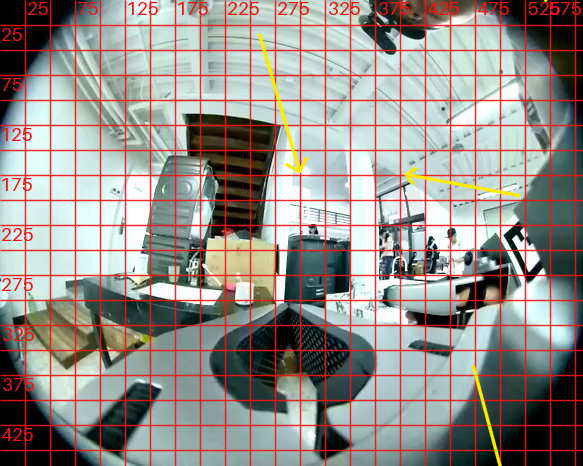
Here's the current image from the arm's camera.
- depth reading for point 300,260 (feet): 4.6
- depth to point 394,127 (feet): 4.7
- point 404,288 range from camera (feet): 0.4
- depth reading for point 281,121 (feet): 4.5
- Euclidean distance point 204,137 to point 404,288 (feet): 8.1
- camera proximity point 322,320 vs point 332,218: point 322,320
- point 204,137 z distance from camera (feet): 5.1
